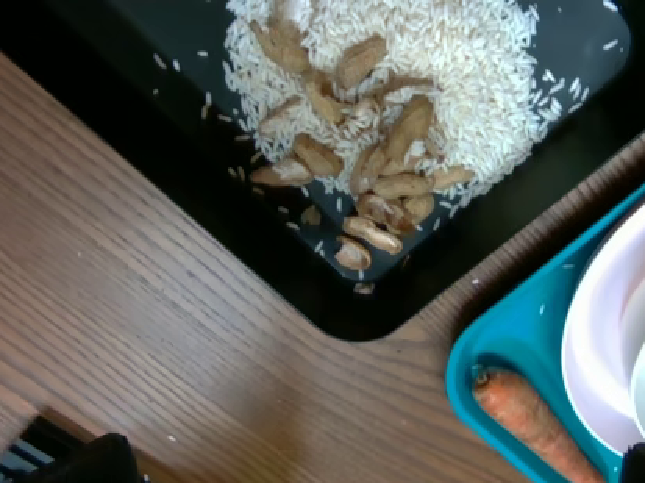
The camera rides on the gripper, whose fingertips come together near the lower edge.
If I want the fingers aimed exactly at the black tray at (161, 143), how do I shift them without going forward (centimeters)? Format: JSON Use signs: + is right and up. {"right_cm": -9.2, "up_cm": 3.1}
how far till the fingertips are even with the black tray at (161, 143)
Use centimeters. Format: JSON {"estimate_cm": 14.8}
